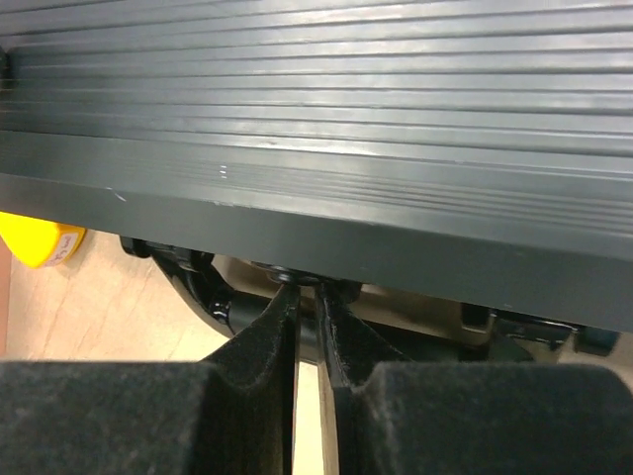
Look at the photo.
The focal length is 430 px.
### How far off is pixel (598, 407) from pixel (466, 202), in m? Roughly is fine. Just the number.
0.03

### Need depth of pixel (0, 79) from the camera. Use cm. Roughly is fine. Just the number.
10

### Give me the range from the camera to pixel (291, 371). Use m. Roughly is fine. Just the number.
0.10

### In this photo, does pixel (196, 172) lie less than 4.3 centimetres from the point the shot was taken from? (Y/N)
N

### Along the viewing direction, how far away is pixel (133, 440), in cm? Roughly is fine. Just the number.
3

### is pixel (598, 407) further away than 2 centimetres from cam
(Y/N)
Y

